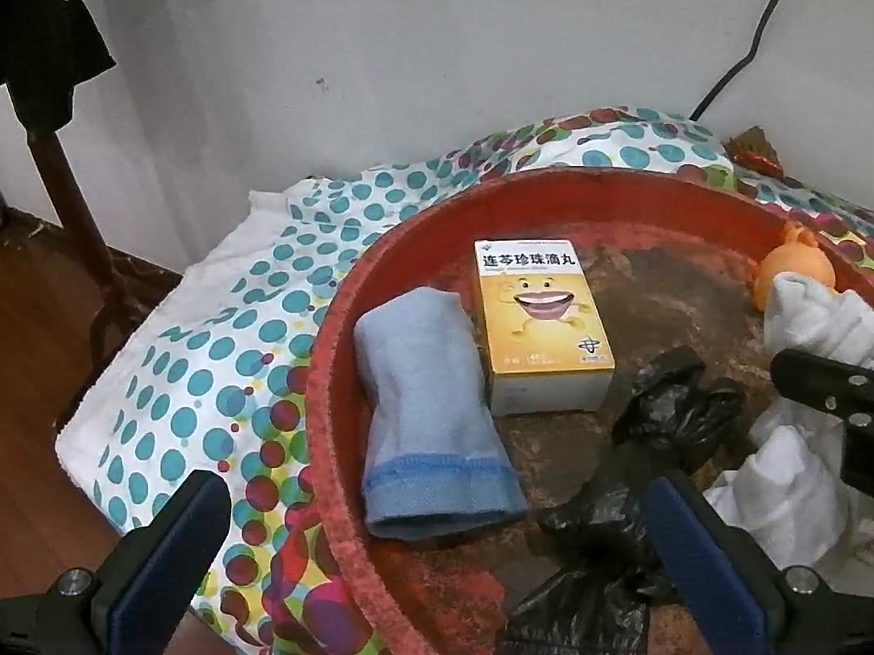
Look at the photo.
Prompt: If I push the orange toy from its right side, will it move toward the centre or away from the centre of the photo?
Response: toward the centre

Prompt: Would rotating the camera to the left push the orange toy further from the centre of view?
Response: yes

